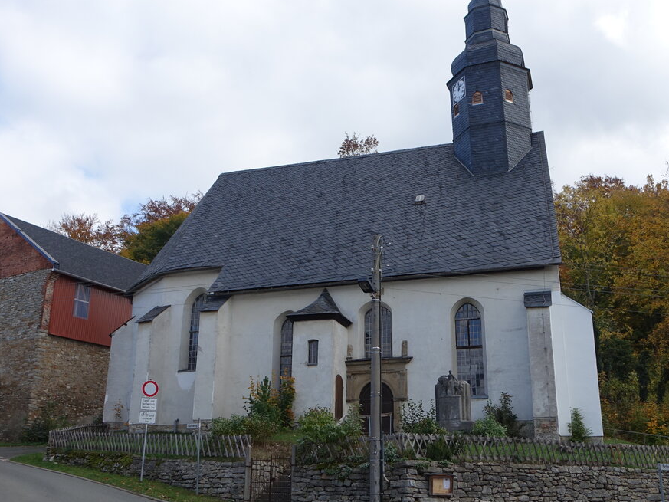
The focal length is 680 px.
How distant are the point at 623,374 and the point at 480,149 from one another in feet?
38.1

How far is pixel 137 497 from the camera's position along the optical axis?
15.6m

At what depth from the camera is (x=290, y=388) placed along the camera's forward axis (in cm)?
2134

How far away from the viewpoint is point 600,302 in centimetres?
3231

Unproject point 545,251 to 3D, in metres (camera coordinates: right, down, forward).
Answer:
(6.59, 0.02, 20.94)

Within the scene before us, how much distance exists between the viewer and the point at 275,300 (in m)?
23.7

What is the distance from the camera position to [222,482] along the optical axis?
16.2m

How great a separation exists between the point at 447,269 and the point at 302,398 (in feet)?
20.1

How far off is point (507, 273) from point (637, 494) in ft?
25.6

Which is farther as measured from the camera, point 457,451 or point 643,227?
point 643,227

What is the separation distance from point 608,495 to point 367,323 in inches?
382

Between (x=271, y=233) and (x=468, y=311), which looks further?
(x=271, y=233)

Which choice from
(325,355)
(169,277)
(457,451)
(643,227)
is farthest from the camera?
(643,227)

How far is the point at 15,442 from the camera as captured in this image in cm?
2669

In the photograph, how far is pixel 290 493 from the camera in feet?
51.7

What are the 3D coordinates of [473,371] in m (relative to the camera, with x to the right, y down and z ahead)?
(4.32, 3.74, 20.84)

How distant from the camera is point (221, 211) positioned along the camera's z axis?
92.2 ft

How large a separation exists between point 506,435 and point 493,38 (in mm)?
15908

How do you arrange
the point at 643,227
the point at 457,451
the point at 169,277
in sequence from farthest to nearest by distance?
1. the point at 643,227
2. the point at 169,277
3. the point at 457,451

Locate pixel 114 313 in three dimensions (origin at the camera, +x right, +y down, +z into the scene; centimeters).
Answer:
(-1018, 289, 3211)

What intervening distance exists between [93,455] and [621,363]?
69.0 ft

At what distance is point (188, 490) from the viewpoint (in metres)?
16.7
